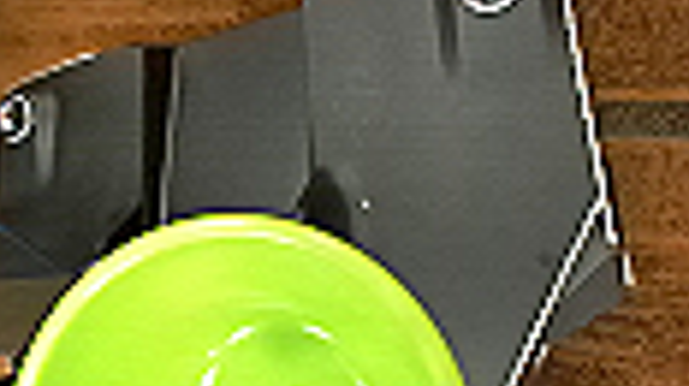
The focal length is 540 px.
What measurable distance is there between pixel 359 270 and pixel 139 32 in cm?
91.4

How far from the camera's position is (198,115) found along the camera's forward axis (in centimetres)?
58.4

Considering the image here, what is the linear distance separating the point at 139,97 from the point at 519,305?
44.1 centimetres

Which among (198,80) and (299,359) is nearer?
(299,359)

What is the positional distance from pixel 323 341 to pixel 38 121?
590 millimetres

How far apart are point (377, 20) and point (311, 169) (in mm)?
145

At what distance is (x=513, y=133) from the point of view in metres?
0.417

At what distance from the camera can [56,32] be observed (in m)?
1.018

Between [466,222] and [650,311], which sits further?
[650,311]

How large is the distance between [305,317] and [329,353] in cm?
1.4

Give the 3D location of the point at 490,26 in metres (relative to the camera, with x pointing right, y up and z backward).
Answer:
(0.118, 0.135, -0.437)

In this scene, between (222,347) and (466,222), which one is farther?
(466,222)

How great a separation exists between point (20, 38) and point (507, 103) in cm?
99.2

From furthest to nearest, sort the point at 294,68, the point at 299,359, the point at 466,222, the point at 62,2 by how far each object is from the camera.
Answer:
the point at 62,2 → the point at 294,68 → the point at 466,222 → the point at 299,359

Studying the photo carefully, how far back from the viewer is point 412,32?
46.7 centimetres

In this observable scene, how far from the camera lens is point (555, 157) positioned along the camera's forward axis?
39.8 centimetres

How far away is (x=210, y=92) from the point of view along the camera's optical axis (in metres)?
0.587

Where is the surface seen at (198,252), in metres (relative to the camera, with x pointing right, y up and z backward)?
(-0.042, -0.017, -0.156)

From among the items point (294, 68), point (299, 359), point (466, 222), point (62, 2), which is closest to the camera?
point (299, 359)

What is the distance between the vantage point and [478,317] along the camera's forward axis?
39.6 centimetres

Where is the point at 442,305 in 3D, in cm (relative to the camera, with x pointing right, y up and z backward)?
(7.7, -8.8, -41.2)

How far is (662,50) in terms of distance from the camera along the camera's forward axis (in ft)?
2.100

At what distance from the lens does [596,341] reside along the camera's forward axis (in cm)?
63.2
